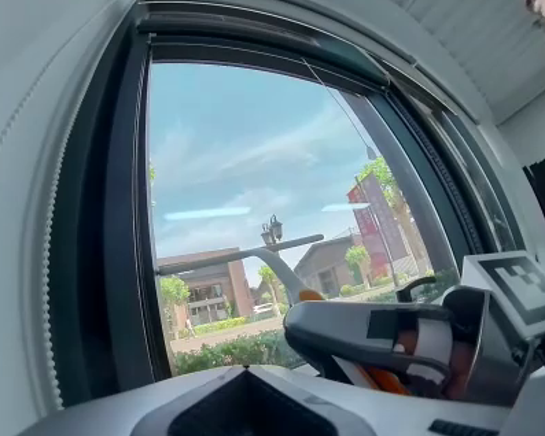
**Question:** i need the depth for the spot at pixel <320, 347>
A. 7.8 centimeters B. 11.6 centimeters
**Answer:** B

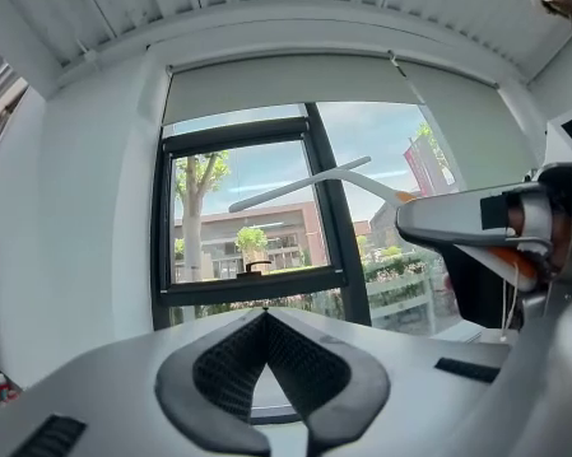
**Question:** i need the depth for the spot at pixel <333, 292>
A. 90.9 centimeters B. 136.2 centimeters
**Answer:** A

